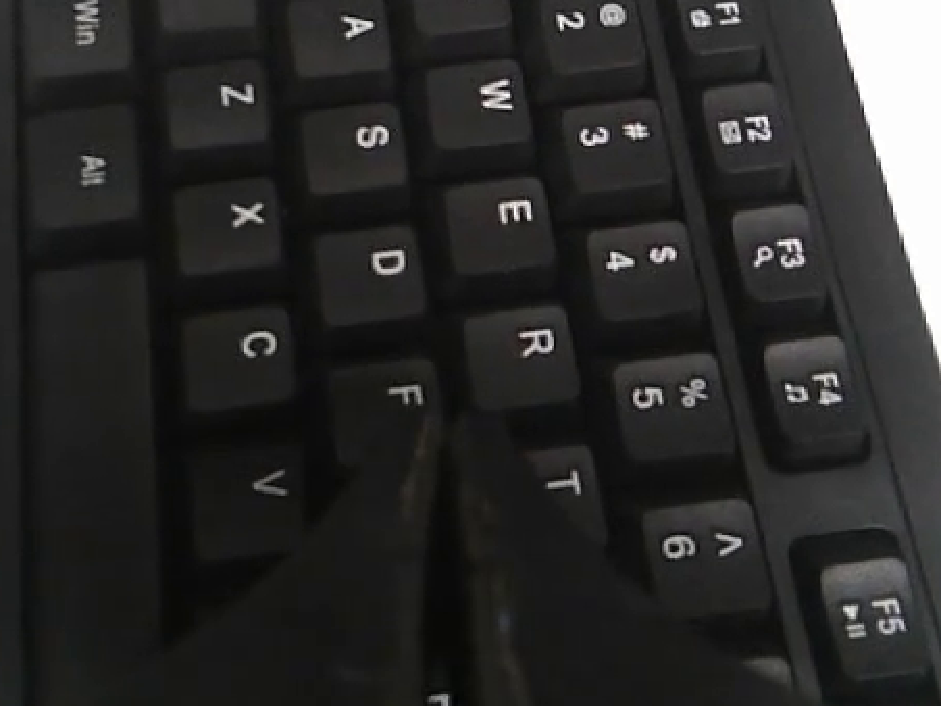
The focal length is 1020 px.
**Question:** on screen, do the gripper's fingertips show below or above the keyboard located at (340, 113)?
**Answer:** Below.

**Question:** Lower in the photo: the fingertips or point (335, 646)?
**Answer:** Point (335, 646).

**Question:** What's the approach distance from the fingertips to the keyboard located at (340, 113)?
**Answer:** 49mm.

